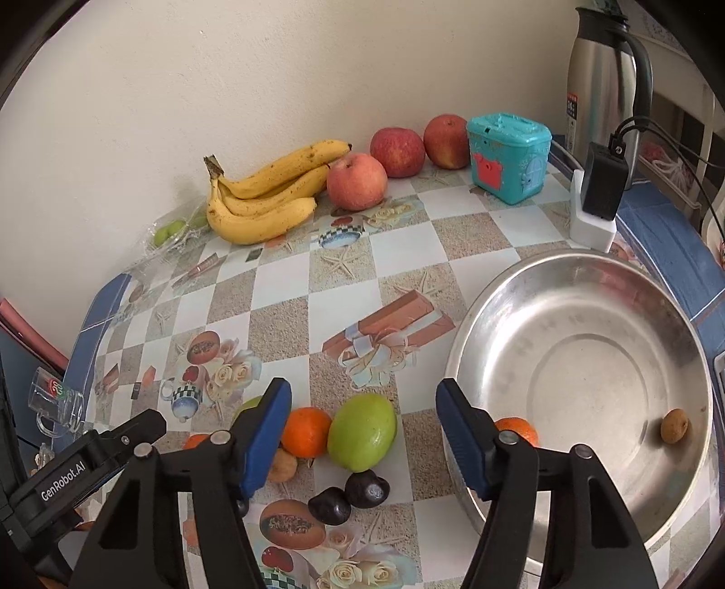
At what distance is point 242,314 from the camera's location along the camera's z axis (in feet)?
0.89

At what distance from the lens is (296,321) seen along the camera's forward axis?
9.73 inches

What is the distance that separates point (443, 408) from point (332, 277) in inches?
7.37

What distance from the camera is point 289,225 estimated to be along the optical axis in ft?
1.04

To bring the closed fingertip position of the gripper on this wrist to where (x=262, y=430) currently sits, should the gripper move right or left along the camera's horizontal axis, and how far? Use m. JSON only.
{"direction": "left", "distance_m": 0.034}

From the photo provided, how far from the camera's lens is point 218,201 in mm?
337

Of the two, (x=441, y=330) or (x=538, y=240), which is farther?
(x=538, y=240)

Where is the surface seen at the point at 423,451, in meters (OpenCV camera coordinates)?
(0.041, 0.091, 0.161)

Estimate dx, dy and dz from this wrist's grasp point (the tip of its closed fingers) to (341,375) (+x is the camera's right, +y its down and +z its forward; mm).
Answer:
(-16, 12, 78)

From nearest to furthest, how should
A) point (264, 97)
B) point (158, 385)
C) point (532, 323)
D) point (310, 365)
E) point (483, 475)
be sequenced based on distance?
1. point (483, 475)
2. point (532, 323)
3. point (310, 365)
4. point (158, 385)
5. point (264, 97)

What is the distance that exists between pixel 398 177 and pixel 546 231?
20.2 cm

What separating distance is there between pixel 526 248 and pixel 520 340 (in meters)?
0.10

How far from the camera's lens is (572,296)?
0.18 meters

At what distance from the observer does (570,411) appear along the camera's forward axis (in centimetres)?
14.3

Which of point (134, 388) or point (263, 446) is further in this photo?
point (134, 388)

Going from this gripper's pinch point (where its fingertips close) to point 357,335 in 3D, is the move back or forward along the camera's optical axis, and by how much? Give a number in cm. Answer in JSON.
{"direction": "forward", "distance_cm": 9.3}

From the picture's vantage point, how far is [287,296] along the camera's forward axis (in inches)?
10.50

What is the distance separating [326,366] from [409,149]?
277 millimetres

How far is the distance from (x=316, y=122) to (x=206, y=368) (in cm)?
36.9

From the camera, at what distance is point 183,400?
0.768 ft

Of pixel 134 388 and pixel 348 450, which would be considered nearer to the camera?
pixel 348 450

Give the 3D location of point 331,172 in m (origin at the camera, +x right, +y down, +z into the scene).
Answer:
(-0.035, -0.163, 0.296)

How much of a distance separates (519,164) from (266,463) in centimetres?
30.6

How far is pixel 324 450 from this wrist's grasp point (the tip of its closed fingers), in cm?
6.4

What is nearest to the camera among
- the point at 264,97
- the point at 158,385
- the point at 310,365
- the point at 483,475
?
the point at 483,475

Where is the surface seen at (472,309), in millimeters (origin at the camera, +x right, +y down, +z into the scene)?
(73, -2, 173)

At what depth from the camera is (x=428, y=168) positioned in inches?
13.56
